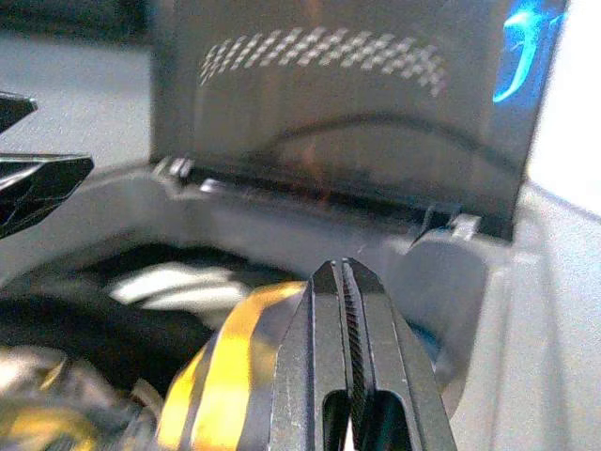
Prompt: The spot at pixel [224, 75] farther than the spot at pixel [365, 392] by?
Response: 38.9 cm

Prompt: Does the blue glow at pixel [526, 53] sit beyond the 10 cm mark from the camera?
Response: yep

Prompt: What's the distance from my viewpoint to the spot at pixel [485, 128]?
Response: 31.7 cm

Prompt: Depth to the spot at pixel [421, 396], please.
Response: 6.6 cm

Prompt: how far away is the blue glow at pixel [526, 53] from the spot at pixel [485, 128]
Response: 6.2 cm

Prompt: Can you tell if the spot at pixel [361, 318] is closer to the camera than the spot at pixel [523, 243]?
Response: yep

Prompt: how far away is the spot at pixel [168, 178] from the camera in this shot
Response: 48.9 cm

